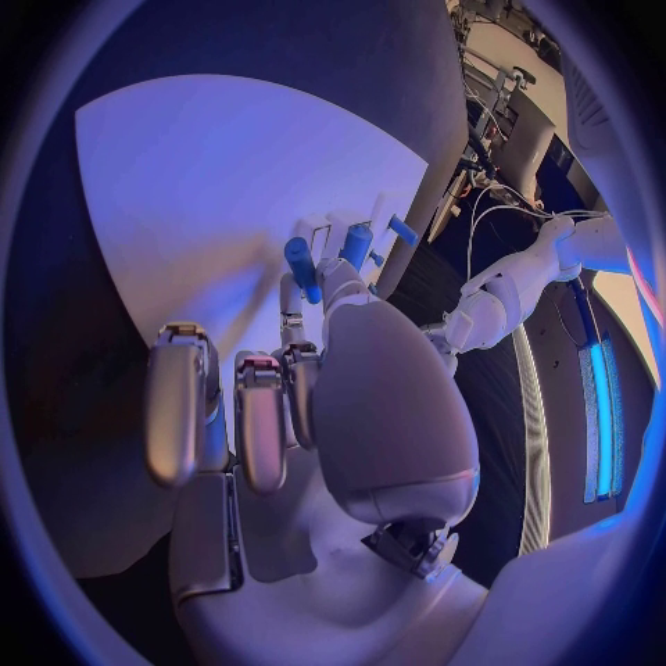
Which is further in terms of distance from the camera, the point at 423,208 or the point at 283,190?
the point at 423,208

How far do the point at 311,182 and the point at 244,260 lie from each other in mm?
57

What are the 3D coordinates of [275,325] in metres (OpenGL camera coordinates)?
(-0.049, 0.005, -0.170)

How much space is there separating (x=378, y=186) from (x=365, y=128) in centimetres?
6.5

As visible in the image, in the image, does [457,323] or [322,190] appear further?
[457,323]

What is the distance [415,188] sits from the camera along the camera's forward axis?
0.25m

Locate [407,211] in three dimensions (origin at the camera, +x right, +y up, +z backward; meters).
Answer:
(0.137, 0.167, -0.280)

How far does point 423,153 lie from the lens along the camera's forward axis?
206mm

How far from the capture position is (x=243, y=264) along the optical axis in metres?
0.10

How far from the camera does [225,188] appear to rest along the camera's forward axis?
0.219 feet

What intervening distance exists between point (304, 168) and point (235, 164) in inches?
1.72

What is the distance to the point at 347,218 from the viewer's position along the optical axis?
13.7 cm

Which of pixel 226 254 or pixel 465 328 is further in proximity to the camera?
pixel 465 328

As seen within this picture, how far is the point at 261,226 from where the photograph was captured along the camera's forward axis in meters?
0.10

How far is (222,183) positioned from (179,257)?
1.29 inches

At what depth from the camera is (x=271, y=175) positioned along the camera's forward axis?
8.1cm

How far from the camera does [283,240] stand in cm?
11.6
